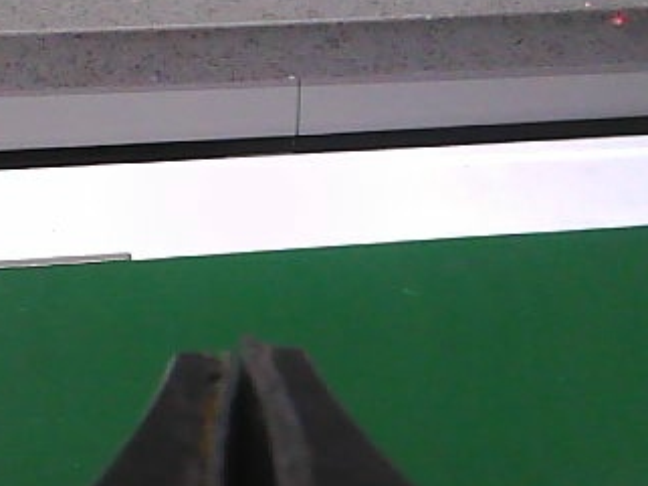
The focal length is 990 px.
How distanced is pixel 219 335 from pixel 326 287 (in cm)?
5.5

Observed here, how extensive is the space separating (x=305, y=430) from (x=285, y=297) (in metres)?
0.33

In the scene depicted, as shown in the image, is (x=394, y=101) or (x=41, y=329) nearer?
(x=41, y=329)

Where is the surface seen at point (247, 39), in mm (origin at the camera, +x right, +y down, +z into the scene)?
(-45, -121, 581)

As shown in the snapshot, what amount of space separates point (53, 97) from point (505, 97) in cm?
28.5

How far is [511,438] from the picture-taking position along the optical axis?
37.4 cm

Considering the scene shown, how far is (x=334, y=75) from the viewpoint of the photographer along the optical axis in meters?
0.61

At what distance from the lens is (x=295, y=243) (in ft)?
1.87

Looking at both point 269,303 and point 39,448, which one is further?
point 269,303

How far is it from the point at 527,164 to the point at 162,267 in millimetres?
287

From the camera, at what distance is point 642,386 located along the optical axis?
15.61 inches

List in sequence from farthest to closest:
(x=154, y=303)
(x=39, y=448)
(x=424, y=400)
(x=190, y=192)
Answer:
1. (x=190, y=192)
2. (x=154, y=303)
3. (x=424, y=400)
4. (x=39, y=448)

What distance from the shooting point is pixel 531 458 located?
0.37 m

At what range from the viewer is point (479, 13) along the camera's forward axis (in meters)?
0.59

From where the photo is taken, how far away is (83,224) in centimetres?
57.4

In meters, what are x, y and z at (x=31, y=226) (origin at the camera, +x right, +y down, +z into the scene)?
(-0.172, -0.009, 0.571)

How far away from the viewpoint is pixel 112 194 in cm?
59.8

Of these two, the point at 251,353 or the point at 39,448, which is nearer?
the point at 251,353

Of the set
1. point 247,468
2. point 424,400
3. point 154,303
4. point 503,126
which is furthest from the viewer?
point 503,126

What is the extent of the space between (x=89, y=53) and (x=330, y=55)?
0.14 metres

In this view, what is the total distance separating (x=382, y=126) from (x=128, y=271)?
0.845ft

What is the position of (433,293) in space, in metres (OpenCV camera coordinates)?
(0.047, 0.021, 0.434)

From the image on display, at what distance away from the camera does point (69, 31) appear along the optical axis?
562 millimetres
